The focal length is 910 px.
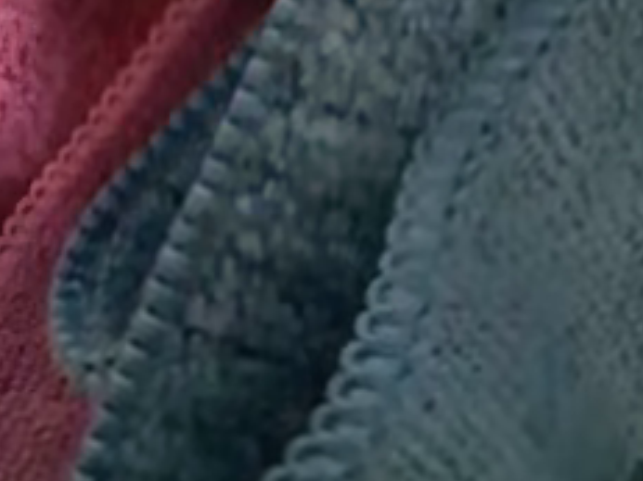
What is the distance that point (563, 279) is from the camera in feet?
0.301

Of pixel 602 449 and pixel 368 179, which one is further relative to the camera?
pixel 602 449

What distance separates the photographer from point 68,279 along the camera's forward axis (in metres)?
0.095

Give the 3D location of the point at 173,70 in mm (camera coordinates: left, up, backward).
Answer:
(16, 18, -96)

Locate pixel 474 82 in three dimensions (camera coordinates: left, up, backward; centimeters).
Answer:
(-1.3, 1.4, -8.2)

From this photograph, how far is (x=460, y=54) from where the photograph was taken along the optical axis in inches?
3.19

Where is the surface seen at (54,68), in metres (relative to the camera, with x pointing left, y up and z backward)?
(0.030, 0.019, -0.097)

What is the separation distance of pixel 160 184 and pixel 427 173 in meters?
0.029

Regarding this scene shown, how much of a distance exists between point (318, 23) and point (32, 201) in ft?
0.134

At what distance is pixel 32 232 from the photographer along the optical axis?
0.097 metres

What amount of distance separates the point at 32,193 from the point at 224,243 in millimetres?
31

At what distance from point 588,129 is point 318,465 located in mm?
40

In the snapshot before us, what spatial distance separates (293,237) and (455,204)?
0.014 metres

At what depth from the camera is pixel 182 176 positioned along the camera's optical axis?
92 millimetres

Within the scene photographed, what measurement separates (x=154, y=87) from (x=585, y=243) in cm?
4.7

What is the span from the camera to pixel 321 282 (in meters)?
0.082

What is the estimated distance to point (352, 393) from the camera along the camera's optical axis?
0.077 metres

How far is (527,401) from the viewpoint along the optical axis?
3.53 inches

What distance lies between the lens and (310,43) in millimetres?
76
